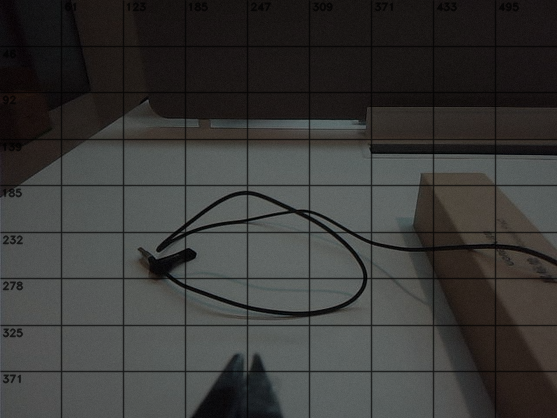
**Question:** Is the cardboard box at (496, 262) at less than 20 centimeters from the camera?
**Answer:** No.

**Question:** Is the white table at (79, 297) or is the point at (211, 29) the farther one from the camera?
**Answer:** point at (211, 29)

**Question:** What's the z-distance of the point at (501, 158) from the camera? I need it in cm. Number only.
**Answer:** 65.1

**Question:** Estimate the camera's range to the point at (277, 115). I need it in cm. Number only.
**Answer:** 79.2

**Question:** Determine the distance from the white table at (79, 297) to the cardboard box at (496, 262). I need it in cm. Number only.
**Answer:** 34.6

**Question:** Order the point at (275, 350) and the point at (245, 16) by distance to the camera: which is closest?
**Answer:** point at (275, 350)

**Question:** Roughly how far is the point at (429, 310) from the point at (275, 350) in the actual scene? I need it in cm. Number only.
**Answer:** 13.6

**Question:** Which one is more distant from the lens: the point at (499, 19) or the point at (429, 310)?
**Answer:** point at (499, 19)

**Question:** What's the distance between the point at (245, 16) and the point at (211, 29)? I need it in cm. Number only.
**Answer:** 6.6

